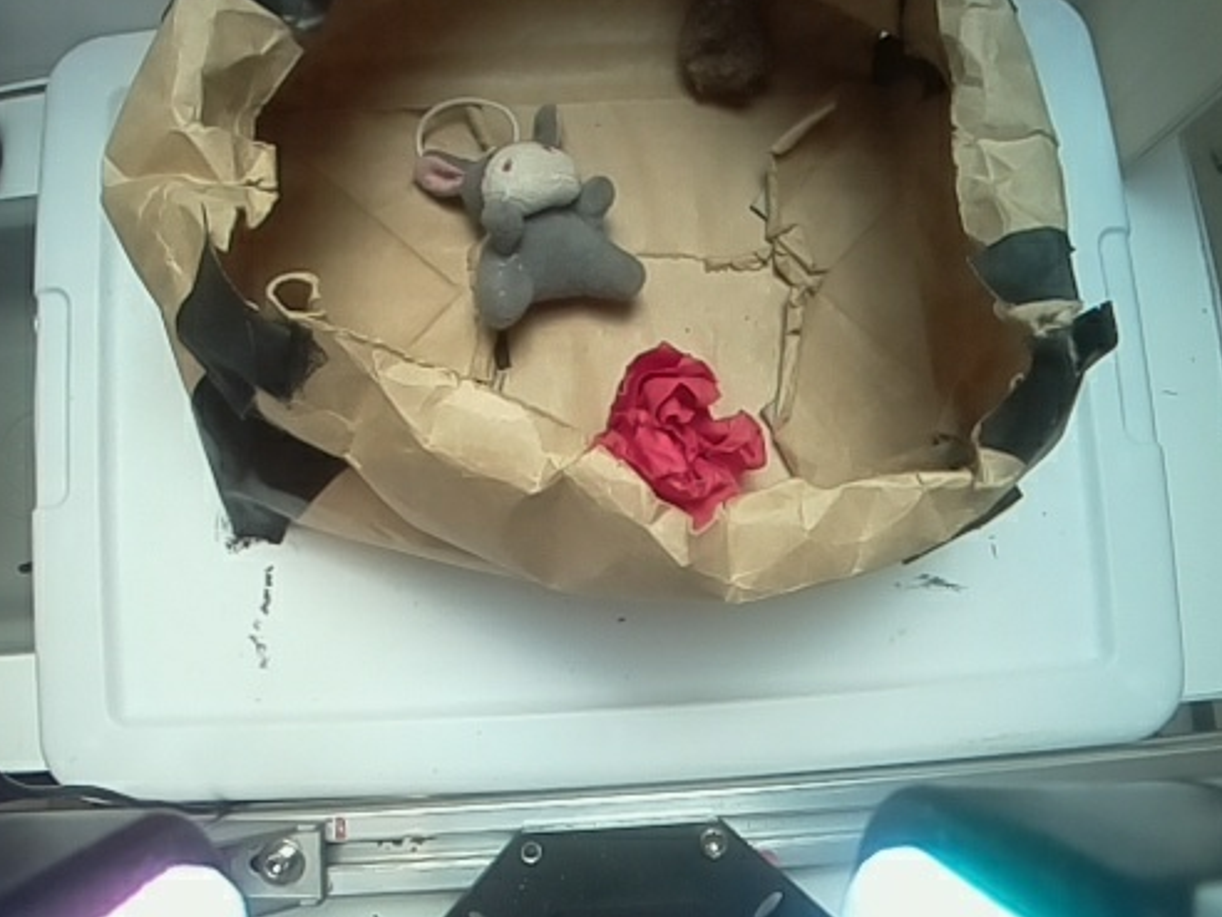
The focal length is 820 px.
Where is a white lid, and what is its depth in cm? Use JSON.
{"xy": [515, 664], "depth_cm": 28.2}
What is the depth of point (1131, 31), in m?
0.269
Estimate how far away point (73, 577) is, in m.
0.284
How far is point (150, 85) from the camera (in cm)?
20.2
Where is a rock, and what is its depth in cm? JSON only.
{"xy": [724, 36], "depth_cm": 27.7}
